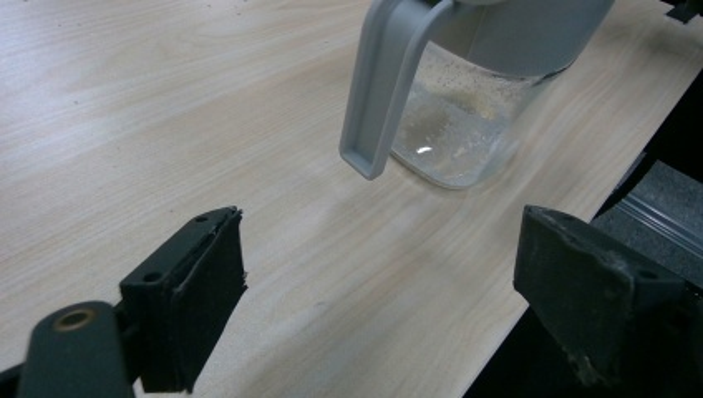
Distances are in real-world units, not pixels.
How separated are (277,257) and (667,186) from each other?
142.6cm

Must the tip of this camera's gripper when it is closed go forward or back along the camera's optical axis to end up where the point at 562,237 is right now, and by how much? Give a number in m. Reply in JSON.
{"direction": "back", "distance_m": 0.034}

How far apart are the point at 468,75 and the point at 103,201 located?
0.536 feet

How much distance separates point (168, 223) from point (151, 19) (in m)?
0.182

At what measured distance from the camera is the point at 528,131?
0.225 m

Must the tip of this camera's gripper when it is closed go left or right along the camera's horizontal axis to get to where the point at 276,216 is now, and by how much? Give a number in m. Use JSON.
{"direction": "left", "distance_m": 0.044}

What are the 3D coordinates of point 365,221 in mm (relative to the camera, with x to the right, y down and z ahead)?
(7, 10, 169)

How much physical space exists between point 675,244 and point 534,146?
3.669ft

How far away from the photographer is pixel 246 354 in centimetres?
12.7

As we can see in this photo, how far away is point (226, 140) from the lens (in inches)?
7.50

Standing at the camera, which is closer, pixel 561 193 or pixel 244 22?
pixel 561 193

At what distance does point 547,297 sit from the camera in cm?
8.4

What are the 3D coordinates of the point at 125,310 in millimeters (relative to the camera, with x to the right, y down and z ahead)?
(-40, 20, 64)

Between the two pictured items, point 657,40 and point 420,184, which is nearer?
point 420,184

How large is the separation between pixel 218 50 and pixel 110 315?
0.725ft

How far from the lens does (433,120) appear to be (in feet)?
0.528

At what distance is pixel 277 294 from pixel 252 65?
15.9 centimetres

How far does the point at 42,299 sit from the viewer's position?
0.426 ft

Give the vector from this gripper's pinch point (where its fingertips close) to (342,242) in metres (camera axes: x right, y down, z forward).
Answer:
(-0.014, 0.012, 0.047)

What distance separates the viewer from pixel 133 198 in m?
0.161

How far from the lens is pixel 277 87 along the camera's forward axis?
0.733ft

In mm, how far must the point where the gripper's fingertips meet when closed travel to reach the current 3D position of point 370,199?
64

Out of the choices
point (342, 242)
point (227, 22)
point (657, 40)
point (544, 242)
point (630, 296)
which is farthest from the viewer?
point (657, 40)

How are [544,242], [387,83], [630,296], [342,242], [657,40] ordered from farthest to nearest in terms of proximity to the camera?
1. [657,40]
2. [342,242]
3. [387,83]
4. [544,242]
5. [630,296]

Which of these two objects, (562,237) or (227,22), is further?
(227,22)

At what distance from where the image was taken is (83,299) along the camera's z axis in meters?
0.132

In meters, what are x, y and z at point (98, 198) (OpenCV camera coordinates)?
(-0.112, -0.001, 0.158)
